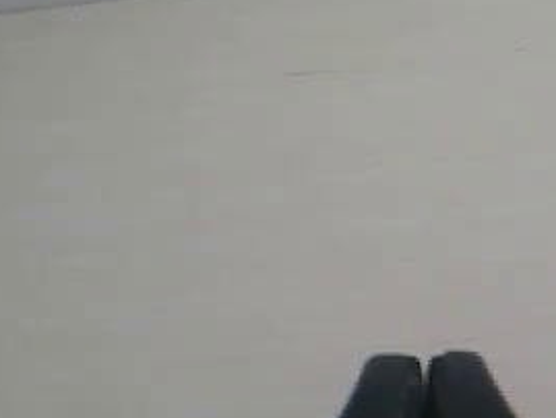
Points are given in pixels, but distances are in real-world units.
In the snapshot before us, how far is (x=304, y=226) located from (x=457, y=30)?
190 mm

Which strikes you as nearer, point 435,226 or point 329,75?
point 435,226

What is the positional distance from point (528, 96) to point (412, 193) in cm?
9.6

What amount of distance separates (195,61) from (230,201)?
15.1 cm

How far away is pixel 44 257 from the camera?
0.476m

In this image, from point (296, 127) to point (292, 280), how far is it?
12.1 cm

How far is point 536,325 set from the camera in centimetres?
37.8

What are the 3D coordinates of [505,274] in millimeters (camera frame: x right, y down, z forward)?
(91, 27, 404)

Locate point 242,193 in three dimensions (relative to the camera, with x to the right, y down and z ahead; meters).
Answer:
(-0.016, -0.007, 0.487)

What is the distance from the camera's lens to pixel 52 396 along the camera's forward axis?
40.2 centimetres

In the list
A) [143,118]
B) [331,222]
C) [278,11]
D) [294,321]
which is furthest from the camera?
[278,11]

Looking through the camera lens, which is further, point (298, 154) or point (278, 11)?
point (278, 11)

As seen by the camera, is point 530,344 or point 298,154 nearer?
point 530,344

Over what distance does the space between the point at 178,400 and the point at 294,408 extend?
45mm

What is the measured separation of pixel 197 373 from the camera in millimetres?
396

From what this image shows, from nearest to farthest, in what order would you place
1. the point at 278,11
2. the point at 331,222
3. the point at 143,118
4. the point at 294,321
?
the point at 294,321
the point at 331,222
the point at 143,118
the point at 278,11

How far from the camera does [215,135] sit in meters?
0.532

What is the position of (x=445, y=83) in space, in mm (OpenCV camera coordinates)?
(88, -66, 532)

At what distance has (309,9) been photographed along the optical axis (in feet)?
2.088

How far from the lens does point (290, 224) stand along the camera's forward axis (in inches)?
18.07

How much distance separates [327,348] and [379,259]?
0.053 metres

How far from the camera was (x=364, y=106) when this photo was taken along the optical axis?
53.0 cm

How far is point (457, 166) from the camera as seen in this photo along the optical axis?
470 millimetres
